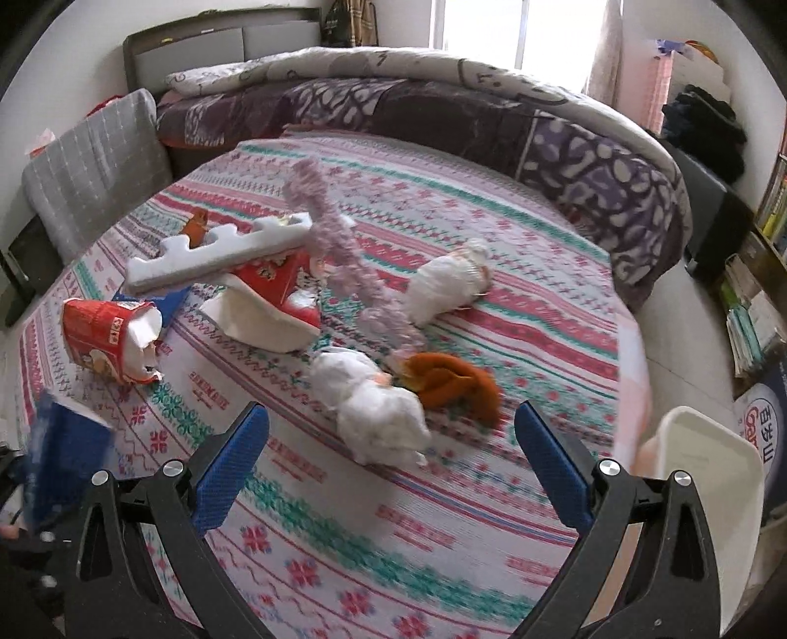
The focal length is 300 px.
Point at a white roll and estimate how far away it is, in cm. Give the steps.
Pixel: (448, 279)
Edge pixels: (435, 258), (462, 307)
Apparent size = √((462 - 435)² + (307 - 258)²) = 56 px
True size ≈ 3.7 cm
Depth = focal length · true size / apparent size = 300 · 3.7 / 56 = 19.8 cm
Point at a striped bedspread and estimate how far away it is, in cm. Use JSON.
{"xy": [492, 516], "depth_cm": 12.1}
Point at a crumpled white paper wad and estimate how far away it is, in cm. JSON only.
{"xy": [379, 408], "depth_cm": 12.1}
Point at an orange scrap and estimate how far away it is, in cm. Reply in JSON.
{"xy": [453, 384], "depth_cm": 14.8}
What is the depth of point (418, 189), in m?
0.297
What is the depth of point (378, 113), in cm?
44.2
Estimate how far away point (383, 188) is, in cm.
29.8
